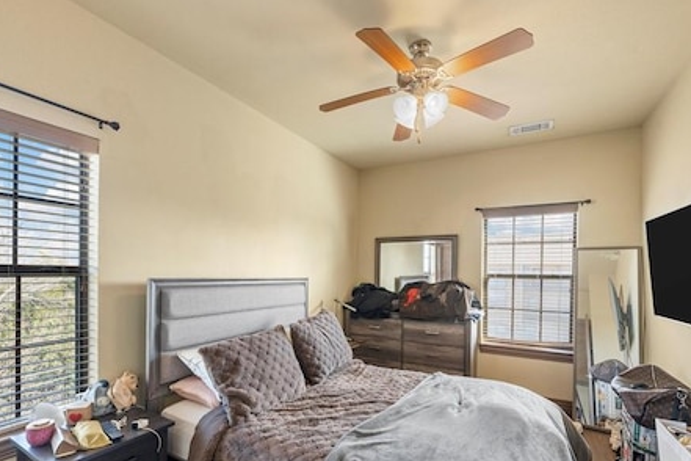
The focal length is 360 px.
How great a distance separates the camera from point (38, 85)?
1.84 metres

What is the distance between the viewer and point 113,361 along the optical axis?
78.4 inches

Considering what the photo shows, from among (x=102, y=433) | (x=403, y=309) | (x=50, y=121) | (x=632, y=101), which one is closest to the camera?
(x=102, y=433)

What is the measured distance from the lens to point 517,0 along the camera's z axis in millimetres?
1952

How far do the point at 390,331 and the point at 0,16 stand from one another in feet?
11.5

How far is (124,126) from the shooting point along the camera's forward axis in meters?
2.20

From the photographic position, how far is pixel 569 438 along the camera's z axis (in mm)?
2043

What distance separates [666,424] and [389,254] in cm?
302

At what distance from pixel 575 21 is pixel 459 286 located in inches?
91.1

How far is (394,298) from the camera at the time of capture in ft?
13.2

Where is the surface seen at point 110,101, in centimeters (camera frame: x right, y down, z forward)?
(-133, -71, 215)

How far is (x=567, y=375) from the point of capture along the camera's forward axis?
3.44 m

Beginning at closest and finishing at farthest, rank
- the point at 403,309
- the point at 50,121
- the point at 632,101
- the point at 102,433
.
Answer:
the point at 102,433 < the point at 50,121 < the point at 632,101 < the point at 403,309

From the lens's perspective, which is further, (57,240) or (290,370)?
(290,370)

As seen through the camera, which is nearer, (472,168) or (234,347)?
(234,347)

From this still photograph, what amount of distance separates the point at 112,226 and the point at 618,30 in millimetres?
3053

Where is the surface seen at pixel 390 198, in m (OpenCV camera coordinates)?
(0.57, -0.35, 4.60)

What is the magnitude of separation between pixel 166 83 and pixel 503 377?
13.2ft

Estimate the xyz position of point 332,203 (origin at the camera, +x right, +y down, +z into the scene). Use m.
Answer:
(-0.14, -0.28, 4.30)

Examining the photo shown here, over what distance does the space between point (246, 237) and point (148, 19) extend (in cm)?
154

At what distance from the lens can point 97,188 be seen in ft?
6.69

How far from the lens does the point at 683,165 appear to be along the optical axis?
251 centimetres

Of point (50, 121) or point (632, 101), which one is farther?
point (632, 101)
